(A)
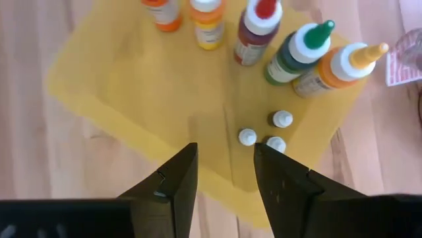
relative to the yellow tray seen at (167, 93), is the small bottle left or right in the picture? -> right
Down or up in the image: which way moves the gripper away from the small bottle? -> down
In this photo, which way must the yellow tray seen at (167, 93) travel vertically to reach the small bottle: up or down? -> up
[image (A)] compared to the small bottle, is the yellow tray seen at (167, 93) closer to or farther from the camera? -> farther
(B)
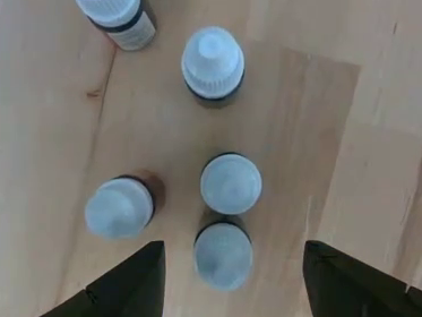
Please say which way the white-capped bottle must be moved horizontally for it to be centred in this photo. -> right
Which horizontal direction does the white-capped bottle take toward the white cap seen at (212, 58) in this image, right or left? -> right
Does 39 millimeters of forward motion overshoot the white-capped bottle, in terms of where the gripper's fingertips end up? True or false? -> true
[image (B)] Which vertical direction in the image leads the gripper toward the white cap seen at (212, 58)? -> up
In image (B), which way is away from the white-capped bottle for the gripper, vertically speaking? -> down
